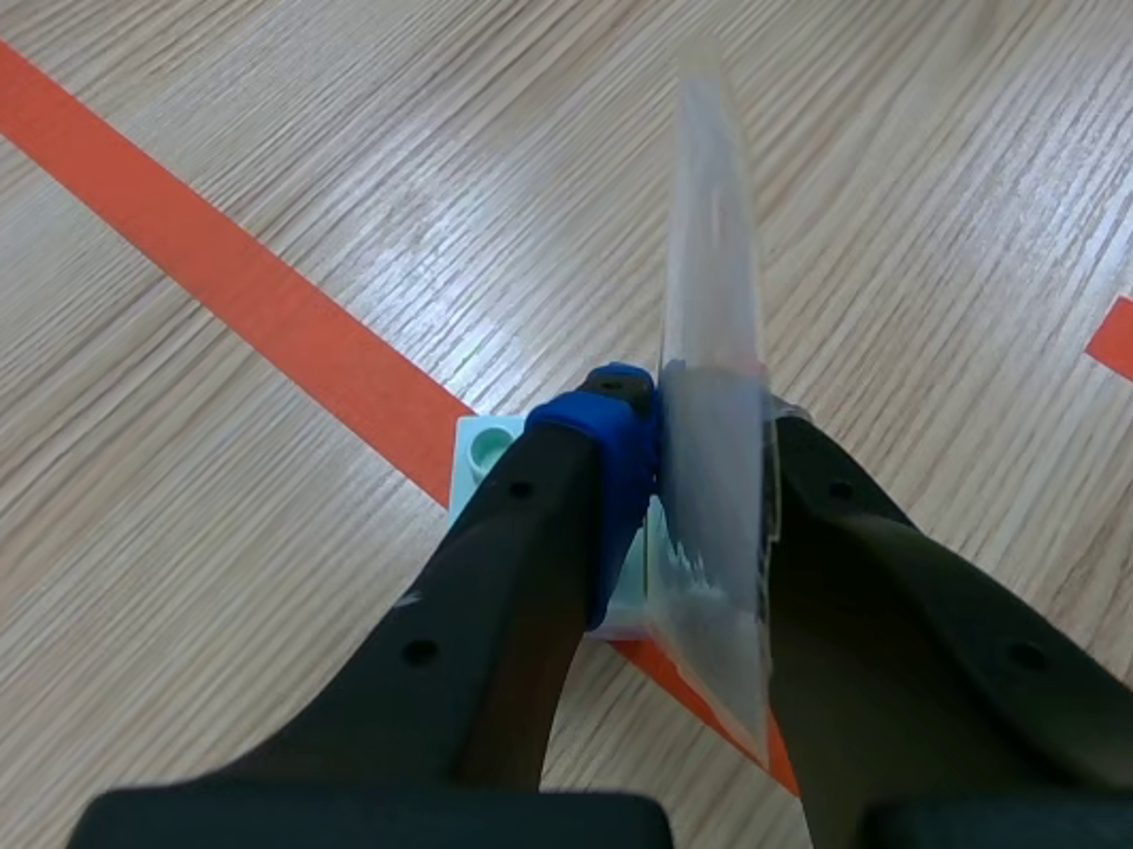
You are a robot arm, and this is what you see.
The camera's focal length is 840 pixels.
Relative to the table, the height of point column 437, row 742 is 107mm.
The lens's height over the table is 173mm.
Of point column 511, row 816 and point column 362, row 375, point column 362, row 375 is lower.
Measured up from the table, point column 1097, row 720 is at 105mm.
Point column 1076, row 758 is 109mm above the table.
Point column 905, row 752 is 88mm above the table.
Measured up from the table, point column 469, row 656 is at 100mm.
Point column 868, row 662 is 84mm above the table.
